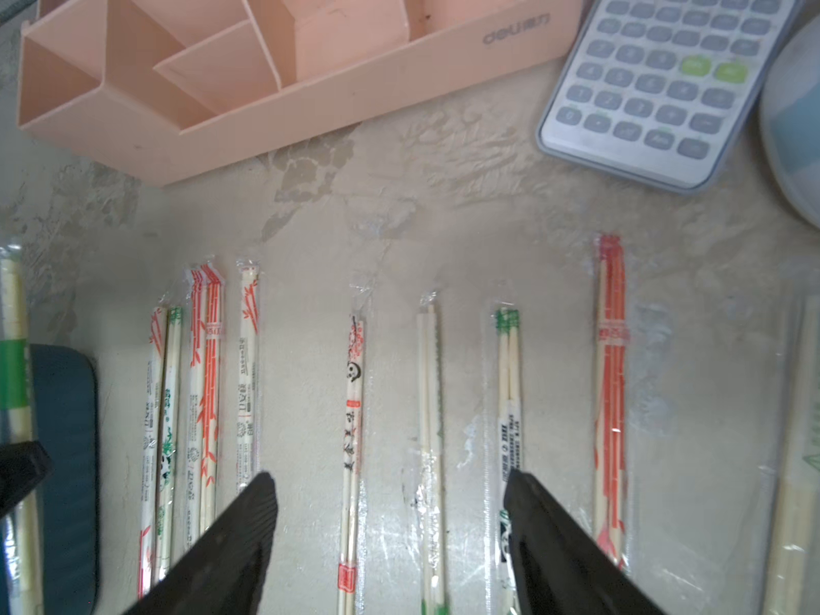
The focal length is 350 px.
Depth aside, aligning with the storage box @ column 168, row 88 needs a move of 6 in to the left and 4 in up.
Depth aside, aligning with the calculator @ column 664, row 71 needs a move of 5 in to the right and 4 in up.
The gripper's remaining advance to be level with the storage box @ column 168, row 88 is 8 in.
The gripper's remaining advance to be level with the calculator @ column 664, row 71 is 5 in.
